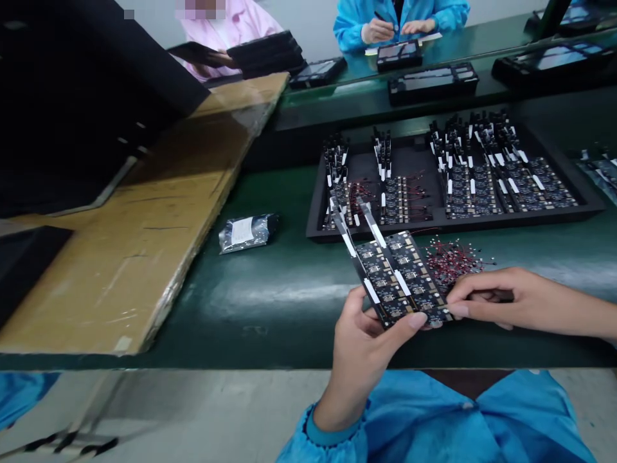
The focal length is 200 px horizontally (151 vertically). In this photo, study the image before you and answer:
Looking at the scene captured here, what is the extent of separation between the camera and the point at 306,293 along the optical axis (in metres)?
0.337

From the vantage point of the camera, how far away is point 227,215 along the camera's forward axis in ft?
1.758

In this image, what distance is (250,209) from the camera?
20.68 inches

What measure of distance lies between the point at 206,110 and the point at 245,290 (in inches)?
33.88

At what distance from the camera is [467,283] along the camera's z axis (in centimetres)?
16.3

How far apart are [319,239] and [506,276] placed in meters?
0.270

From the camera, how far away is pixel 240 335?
0.359m

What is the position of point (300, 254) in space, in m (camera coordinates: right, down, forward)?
(-0.010, 0.053, 0.384)

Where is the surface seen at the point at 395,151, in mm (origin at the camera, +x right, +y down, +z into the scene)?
(177, -226, 387)

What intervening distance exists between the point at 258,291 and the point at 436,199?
0.358 meters

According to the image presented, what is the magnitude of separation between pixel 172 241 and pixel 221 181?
20.1 centimetres

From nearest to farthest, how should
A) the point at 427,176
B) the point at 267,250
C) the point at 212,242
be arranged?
the point at 427,176, the point at 267,250, the point at 212,242

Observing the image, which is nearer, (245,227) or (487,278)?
(487,278)

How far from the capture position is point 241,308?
0.385 metres

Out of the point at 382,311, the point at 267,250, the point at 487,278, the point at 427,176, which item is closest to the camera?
the point at 487,278

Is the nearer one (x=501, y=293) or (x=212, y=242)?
(x=501, y=293)

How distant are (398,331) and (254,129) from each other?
0.765 meters

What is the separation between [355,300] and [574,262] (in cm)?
29.9

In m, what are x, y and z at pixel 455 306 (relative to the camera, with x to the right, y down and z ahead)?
(0.143, 0.102, 0.167)

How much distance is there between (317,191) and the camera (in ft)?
1.293

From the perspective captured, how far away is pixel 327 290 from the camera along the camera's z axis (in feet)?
1.053

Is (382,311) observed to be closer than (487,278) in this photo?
No

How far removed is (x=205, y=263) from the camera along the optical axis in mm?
486
